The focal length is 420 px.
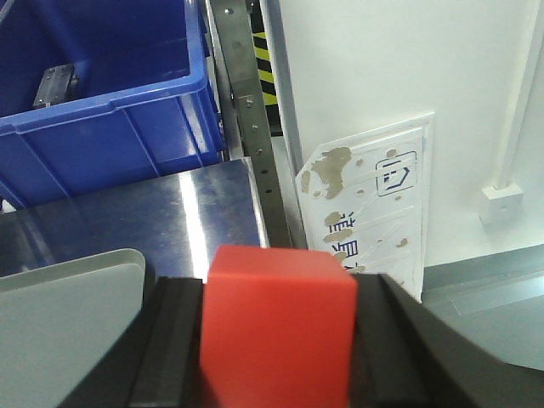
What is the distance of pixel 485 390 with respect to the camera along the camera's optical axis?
6.5 cm

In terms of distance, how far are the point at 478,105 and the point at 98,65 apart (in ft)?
2.638

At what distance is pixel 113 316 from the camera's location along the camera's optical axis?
0.428m

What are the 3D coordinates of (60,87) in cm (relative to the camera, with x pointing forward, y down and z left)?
(73.9, -17.3, 36.8)

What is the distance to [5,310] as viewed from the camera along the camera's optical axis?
0.463 metres

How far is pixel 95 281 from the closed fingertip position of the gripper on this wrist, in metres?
0.405

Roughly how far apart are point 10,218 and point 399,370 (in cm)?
66.5

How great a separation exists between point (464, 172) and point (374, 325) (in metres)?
1.029

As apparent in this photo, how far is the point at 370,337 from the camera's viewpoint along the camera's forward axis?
8.7 cm

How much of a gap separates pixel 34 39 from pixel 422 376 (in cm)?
91.0

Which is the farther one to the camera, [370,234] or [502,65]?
[370,234]

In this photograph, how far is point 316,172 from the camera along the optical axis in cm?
89.8

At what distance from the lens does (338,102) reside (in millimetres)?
815

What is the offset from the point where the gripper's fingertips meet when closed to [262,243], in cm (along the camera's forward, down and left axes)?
(34.8, 3.3, 1.1)

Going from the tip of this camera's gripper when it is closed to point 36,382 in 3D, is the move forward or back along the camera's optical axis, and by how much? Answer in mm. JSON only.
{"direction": "forward", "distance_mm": 267}

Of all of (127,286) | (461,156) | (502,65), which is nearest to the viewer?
(127,286)

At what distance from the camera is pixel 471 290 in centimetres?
131.5

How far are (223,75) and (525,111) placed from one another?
656mm

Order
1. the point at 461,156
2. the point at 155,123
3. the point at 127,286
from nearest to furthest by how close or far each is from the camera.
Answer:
the point at 127,286, the point at 155,123, the point at 461,156

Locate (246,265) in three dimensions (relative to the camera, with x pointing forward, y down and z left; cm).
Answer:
(9.6, 1.8, 0.6)

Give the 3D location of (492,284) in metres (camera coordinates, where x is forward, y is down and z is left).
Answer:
(1.316, 0.302, -0.683)

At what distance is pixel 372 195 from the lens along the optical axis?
976 mm

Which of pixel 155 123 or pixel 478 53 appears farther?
pixel 478 53

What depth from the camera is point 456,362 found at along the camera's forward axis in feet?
0.239

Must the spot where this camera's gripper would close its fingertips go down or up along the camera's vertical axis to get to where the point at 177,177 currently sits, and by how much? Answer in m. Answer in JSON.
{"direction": "up", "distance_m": 0.044}

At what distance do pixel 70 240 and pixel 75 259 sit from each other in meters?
0.044

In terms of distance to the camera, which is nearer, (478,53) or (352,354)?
(352,354)
